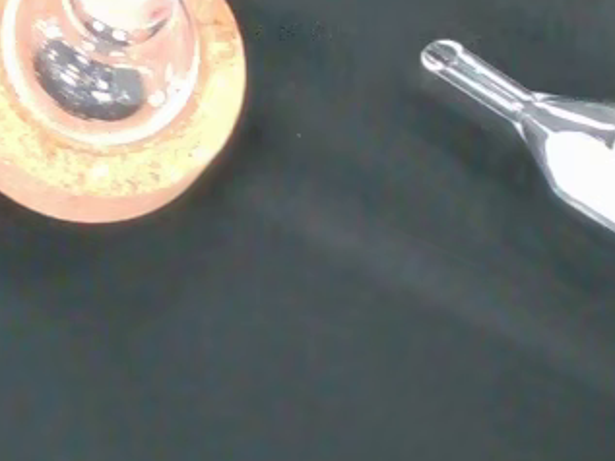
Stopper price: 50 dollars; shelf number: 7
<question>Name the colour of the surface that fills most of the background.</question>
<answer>Dark grey</answer>
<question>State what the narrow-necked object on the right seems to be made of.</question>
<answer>It seems to be made of clear glass or plastic.</answer>
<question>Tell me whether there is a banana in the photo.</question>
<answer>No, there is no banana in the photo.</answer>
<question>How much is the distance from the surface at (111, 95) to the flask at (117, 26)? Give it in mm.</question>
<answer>I'd say 26 millimeters.</answer>
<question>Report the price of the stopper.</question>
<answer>50 dollars</answer>
